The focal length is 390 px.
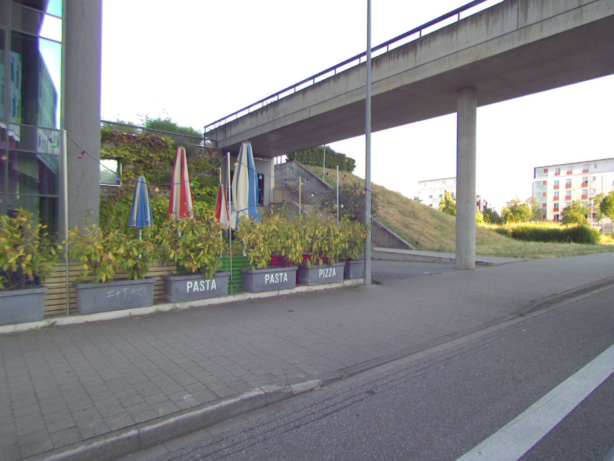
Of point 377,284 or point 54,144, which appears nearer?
point 54,144

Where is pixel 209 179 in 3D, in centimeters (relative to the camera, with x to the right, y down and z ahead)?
(-518, -264, 2143)

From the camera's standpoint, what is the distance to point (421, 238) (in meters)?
21.5

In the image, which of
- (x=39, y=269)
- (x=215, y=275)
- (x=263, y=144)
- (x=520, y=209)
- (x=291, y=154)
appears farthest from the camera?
(x=520, y=209)

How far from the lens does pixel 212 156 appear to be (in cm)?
2161

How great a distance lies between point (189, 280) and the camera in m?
6.61

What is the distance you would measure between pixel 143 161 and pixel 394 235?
42.4 ft

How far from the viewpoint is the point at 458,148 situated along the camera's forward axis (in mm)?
12237

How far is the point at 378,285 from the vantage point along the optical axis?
864 centimetres

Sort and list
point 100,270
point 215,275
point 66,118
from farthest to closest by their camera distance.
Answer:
point 66,118 → point 215,275 → point 100,270

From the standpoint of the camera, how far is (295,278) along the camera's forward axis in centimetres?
788

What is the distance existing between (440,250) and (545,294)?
35.3 ft

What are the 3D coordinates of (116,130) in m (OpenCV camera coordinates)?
(-8.71, -4.43, 18.64)

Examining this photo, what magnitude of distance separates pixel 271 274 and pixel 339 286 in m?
1.78

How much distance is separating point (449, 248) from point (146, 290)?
16.9 m

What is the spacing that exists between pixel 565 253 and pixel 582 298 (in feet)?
38.1

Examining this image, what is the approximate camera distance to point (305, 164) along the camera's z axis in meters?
28.2

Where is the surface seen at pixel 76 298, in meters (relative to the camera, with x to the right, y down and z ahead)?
(-3.39, 0.97, 6.04)

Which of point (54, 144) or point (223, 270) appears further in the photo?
point (223, 270)

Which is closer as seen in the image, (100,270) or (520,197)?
(100,270)

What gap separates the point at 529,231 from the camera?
3546cm

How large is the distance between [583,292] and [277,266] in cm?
669

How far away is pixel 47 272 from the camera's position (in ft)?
18.3
